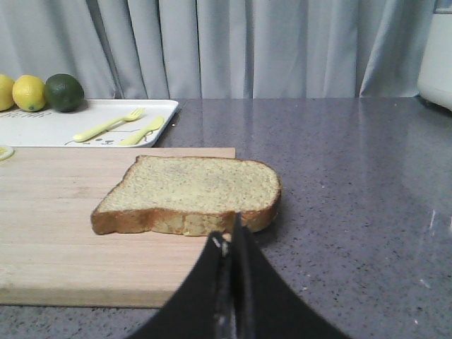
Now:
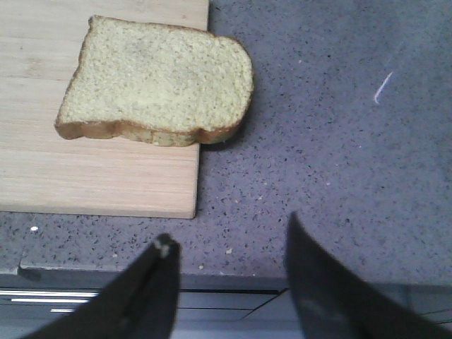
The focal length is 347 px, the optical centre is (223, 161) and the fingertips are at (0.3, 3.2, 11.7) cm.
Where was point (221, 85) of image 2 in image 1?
[249, 186]
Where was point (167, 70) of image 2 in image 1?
[199, 179]
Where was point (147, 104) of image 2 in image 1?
[180, 198]
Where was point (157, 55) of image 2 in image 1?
[191, 172]
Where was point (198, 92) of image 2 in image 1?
[228, 190]
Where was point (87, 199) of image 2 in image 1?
[108, 280]
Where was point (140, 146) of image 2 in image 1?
[171, 237]
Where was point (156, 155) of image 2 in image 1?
[186, 243]
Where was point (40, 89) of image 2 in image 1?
[83, 204]
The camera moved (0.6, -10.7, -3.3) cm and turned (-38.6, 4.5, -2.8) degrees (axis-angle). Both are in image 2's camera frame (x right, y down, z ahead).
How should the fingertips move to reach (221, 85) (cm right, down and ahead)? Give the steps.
Match in image 1: (249, 186)
Lens distortion: small
Without the rotation = (249, 186) rotated by (38.6, -4.5, 2.8) degrees = (228, -76)
Disparity in y = -76 - 85 = -161 px
Pixels from centre = -76 - 161 = -237 px
Depth = (focal length · move down - pixels from centre · move ahead) / disparity = (347 · (-10.7) - (-237) · (-3.3)) / (-161) = (-3712.9 - 782.1) / (-161) = -4495 / (-161) = 27.9 cm
Right of the camera = (x - centre x) · depth / focal length = (221 - 223) · 27.9 / 347 = -0.2 cm
Down from the camera = (y - centre y) · depth / focal length = (85 - 161) · 27.9 / 347 = -6.1 cm
From the fingertips = (right, down, depth) - fingertips = (-0.2, -6.1, 27.9) - (0.3, 3.2, 11.7) = (-0.5, -9.3, 16.2) cm
Between the fingers? no
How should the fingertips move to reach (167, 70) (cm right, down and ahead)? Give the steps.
Match in image 1: (199, 179)
Lens distortion: small
Without the rotation = (199, 179) rotated by (38.6, -4.5, 2.8) degrees = (167, -92)
Disparity in y = -92 - 70 = -162 px
Pixels from centre = -92 - 161 = -253 px
Depth = (focal length · move down - pixels from centre · move ahead) / disparity = (347 · (-10.7) - (-253) · (-3.3)) / (-162) = (-3712.9 - 834.9) / (-162) = -4547.8 / (-162) = 28.1 cm
Right of the camera = (x - centre x) · depth / focal length = (167 - 223) · 28.1 / 347 = -4.5 cm
Down from the camera = (y - centre y) · depth / focal length = (70 - 161) · 28.1 / 347 = -7.4 cm
From the fingertips = (right, down, depth) - fingertips = (-4.5, -7.4, 28.1) - (0.3, 3.2, 11.7) = (-4.8, -10.6, 16.4) cm
Between the fingers? no
